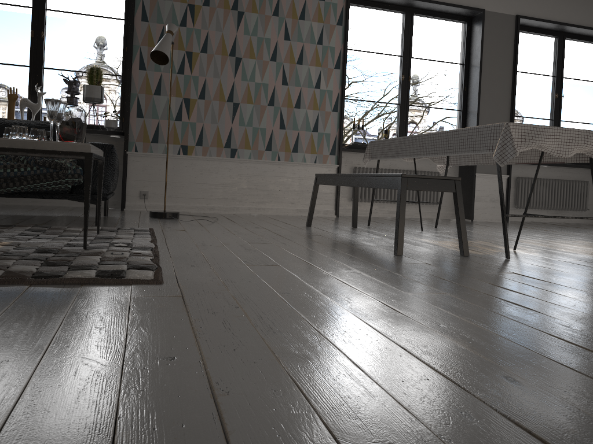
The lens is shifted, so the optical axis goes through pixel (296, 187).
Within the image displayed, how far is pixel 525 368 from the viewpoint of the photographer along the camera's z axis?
3.68ft

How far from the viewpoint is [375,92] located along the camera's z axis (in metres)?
39.6

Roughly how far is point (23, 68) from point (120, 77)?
19.1 feet

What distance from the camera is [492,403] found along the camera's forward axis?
0.92m

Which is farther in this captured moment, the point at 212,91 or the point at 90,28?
the point at 90,28

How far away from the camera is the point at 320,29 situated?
574 cm

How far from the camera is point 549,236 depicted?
464 centimetres

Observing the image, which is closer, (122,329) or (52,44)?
(122,329)

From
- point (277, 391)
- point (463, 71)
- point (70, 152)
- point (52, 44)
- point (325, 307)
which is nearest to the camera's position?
point (277, 391)

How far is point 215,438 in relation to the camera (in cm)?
75

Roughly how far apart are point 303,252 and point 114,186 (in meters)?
1.86

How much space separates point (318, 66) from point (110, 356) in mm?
5035

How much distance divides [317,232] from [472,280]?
74.2 inches

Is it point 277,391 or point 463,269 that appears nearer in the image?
point 277,391

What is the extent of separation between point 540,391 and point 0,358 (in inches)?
41.8

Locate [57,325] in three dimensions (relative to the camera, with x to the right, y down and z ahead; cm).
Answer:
(-58, 34, 125)

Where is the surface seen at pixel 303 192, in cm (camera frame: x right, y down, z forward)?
(7, 6, 573)

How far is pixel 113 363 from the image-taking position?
3.36ft

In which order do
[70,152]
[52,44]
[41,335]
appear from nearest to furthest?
1. [41,335]
2. [70,152]
3. [52,44]

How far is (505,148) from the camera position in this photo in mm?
2893

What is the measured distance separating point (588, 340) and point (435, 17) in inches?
225

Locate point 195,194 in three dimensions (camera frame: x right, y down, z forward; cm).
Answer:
(-106, 8, 540)

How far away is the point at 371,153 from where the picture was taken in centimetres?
467
